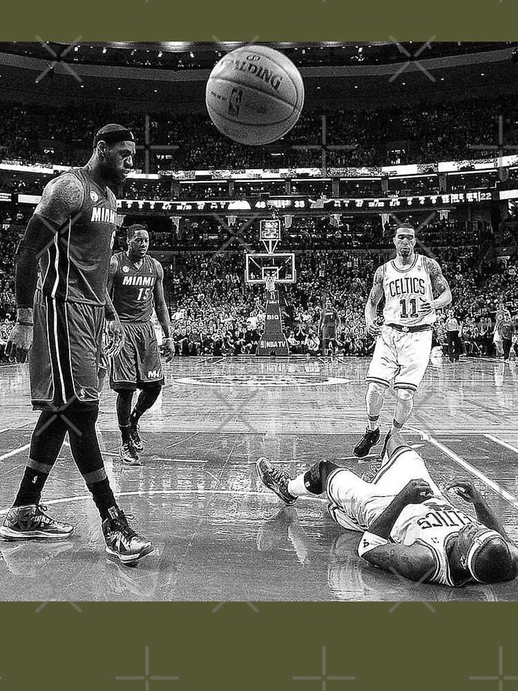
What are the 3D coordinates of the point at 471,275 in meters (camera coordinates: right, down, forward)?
(8.49, -2.80, 27.66)

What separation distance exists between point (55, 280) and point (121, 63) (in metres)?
29.8

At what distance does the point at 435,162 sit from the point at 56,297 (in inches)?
1233

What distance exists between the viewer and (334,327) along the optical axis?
22.1 m

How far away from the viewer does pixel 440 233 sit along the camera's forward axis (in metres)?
31.2

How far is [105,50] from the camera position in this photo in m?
29.0

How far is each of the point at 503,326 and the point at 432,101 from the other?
55.2ft

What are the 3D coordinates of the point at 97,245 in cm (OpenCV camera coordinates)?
(-73, -45, 314)

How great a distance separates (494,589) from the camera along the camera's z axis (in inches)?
99.2

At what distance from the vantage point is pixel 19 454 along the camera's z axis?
5.26m

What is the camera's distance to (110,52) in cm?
2916

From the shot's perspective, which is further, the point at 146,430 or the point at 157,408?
the point at 157,408

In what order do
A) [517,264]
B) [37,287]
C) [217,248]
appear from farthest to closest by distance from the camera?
[217,248]
[517,264]
[37,287]

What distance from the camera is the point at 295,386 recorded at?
36.9ft

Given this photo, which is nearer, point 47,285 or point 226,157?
point 47,285

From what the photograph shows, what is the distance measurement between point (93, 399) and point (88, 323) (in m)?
0.35

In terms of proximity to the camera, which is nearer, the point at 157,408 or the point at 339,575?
the point at 339,575

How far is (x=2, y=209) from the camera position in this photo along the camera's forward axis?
30.4 meters

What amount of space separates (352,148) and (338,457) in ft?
97.4

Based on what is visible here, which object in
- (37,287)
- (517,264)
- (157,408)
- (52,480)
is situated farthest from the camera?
(517,264)

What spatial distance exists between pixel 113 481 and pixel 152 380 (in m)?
1.19

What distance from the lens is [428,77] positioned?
98.9 feet

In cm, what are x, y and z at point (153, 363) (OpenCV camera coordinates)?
(-82, 14, 541)
